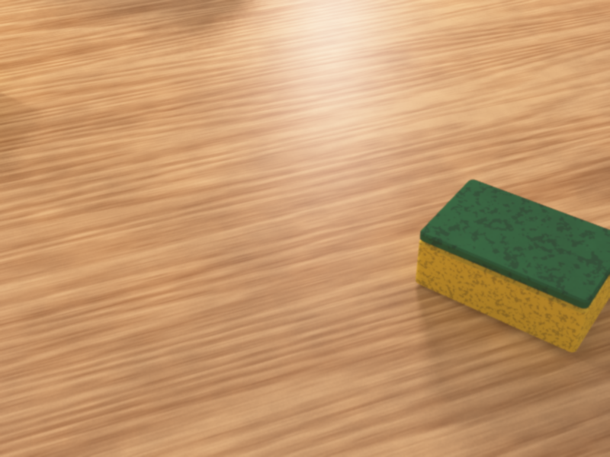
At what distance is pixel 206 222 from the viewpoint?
0.508 meters

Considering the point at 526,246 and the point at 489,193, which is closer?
the point at 526,246

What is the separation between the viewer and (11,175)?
548 mm

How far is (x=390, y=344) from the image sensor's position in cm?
42.8

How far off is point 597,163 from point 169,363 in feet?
1.029

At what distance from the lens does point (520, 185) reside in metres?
0.533

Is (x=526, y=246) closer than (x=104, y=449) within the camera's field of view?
No

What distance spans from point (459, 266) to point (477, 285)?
0.53 inches

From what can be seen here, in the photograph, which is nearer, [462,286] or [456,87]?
[462,286]

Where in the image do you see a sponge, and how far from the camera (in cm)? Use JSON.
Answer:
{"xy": [518, 263], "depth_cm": 41.8}

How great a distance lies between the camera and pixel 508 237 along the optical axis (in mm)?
434

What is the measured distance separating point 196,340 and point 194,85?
26.7 cm

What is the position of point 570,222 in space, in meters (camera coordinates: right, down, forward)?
(0.142, -0.003, 0.443)

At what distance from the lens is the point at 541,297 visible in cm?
41.1

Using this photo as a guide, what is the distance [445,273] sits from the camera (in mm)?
442

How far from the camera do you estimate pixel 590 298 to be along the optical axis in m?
0.399

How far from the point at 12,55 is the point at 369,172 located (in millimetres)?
328

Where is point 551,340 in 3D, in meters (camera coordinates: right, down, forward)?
(0.125, 0.057, 0.423)
